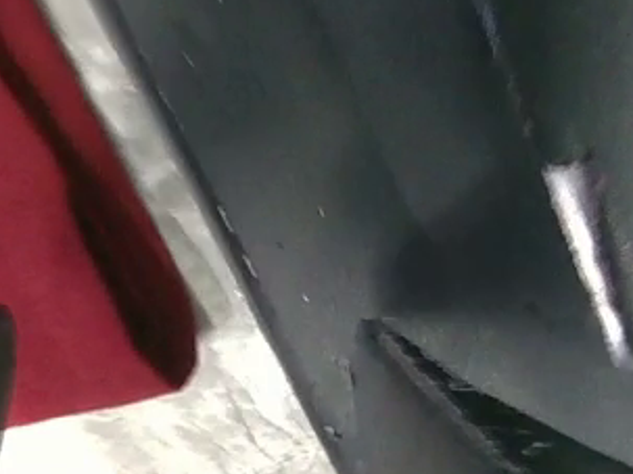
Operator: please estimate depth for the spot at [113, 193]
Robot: 6.6 inches
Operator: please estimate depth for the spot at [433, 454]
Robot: 3.9 inches
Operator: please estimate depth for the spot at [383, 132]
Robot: 5.6 inches
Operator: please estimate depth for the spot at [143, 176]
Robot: 6.5 inches
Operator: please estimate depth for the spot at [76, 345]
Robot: 7.3 inches
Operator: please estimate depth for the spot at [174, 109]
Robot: 6.0 inches
